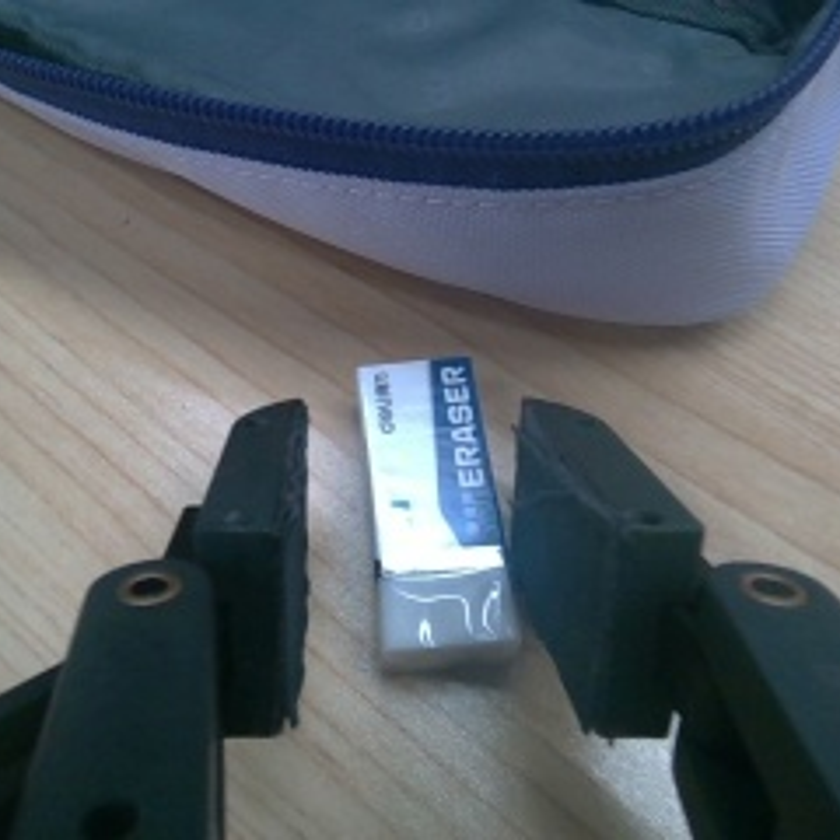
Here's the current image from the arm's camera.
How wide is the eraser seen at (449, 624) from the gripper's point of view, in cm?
It's about 1.6 cm across.
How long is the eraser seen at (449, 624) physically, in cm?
It's 4.3 cm long.
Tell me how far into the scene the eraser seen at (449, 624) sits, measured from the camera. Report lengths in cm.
9.5 cm or so.
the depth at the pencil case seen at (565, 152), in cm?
I'd estimate 9.0 cm.
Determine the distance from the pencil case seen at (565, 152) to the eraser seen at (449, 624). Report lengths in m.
Just about 0.059 m.
